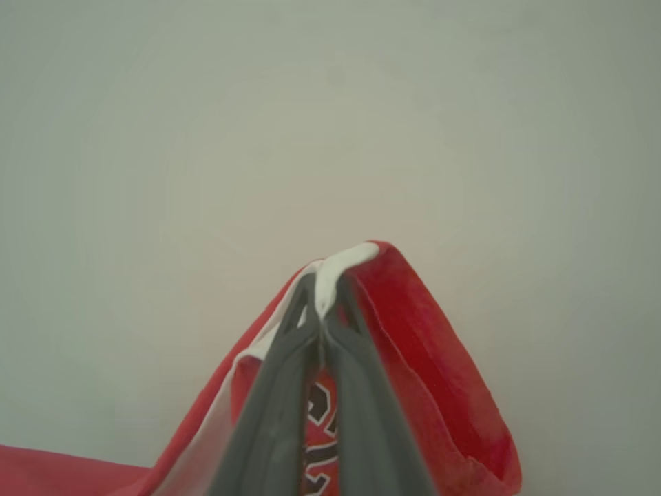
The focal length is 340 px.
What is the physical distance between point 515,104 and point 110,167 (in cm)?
34.3

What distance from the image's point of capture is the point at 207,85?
0.953 feet

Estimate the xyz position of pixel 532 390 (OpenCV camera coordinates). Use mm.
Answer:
(136, 96, 215)

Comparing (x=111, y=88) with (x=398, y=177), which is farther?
(x=111, y=88)

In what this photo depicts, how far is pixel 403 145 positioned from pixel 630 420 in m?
0.229

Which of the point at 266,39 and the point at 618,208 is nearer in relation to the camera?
the point at 618,208

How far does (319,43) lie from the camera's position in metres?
0.264

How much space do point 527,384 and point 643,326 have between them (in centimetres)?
7.5

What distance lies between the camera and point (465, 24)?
23.3cm

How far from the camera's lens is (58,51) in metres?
0.314

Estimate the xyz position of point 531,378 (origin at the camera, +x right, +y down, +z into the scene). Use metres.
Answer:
(0.133, 0.086, 0.214)

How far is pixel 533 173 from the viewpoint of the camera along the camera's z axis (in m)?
0.193

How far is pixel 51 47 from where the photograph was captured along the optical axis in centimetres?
31.5

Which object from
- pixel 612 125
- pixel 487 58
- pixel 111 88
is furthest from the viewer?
pixel 111 88

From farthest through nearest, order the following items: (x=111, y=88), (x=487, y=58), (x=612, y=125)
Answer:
(x=111, y=88)
(x=487, y=58)
(x=612, y=125)

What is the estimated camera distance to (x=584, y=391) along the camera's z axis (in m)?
0.205

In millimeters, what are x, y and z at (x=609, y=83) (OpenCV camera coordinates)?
(153, -91, 185)

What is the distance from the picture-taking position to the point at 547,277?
0.200 m

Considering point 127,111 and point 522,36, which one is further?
point 127,111

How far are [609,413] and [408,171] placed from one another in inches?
8.00

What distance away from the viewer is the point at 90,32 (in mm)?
304

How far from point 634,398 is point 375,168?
0.220 meters

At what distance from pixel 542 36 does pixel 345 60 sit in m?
0.129
